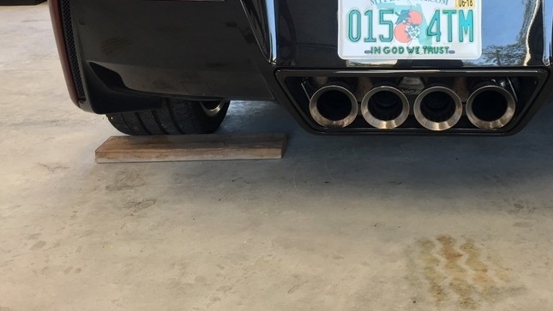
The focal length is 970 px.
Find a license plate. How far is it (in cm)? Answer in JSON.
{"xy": [409, 23], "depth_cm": 212.7}
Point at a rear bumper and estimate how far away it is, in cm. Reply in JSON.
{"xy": [514, 46], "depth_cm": 213.3}
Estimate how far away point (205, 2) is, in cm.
215.7
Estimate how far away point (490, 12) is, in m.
2.124
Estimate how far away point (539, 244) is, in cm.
222.2
